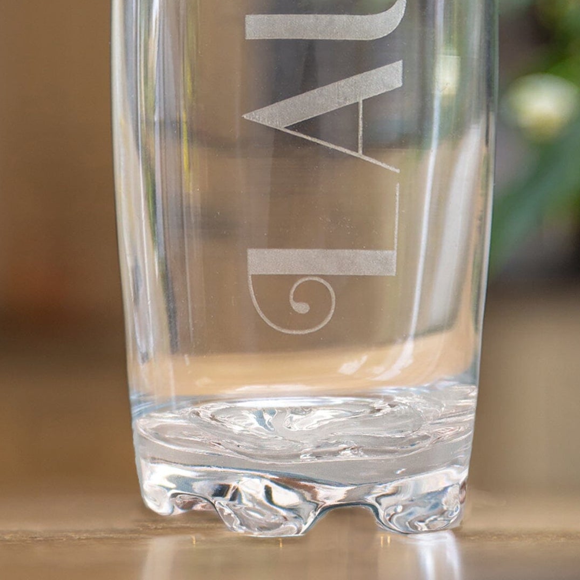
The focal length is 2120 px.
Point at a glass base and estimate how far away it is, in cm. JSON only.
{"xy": [312, 460], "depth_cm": 33.2}
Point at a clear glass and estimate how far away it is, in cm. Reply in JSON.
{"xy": [301, 78], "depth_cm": 33.6}
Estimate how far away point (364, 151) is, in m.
0.335
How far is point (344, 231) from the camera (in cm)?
33.6
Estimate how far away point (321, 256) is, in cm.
33.5
